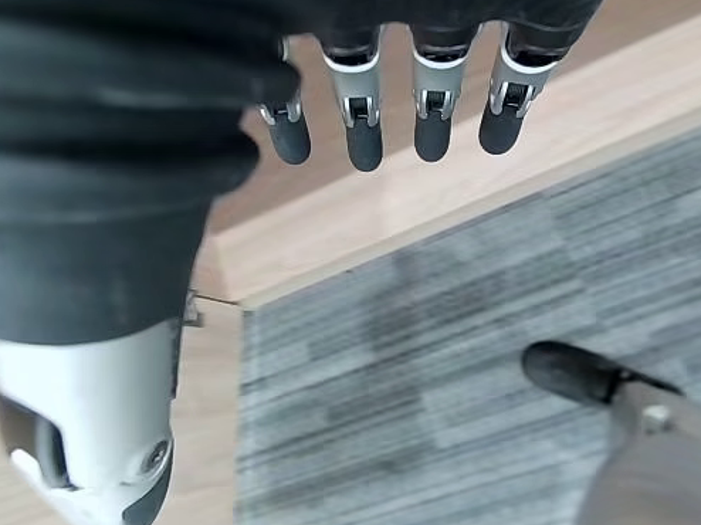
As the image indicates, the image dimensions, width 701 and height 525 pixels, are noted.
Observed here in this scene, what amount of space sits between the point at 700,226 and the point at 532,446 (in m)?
0.34

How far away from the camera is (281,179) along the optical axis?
0.65 m

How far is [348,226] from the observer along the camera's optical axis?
617mm

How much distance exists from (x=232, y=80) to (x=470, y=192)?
55.4 cm

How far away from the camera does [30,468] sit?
0.08 meters

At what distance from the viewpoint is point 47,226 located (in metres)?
0.05

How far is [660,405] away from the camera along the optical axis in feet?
1.18

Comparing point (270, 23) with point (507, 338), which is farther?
point (507, 338)

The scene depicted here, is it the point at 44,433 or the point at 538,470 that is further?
the point at 538,470

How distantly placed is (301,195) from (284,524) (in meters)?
0.47

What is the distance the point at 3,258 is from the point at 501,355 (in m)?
0.61

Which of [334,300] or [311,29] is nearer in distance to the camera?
[311,29]

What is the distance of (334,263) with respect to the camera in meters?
0.63

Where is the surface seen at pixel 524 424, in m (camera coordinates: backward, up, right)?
(-0.583, -0.208, 0.222)

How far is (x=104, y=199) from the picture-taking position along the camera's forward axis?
0.167 ft

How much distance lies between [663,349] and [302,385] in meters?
0.47

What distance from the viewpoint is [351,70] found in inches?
5.22

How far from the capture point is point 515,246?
0.62 meters

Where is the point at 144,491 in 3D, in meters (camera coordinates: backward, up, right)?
(-0.092, -0.047, -0.042)

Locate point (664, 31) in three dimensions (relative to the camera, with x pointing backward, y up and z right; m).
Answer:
(-0.541, 0.277, 0.376)

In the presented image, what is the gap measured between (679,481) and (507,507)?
408 mm
